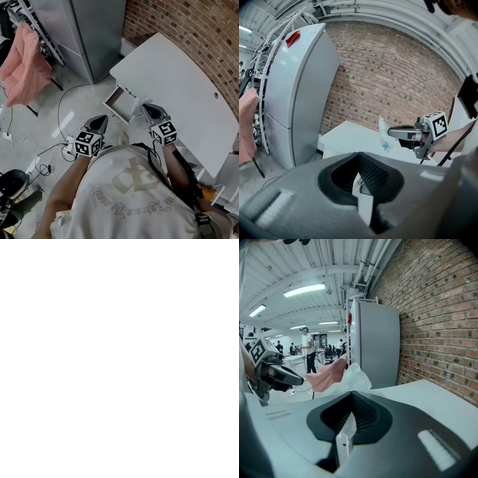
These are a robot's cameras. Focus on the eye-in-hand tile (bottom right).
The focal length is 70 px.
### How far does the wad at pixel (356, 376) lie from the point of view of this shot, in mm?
127 millimeters

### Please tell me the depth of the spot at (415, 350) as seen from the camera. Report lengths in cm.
68.9 centimeters

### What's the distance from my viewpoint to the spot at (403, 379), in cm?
88.2 centimeters

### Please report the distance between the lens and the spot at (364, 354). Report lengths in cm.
74.6 centimeters

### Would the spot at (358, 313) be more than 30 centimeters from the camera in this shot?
yes

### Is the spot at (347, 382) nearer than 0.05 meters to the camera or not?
no

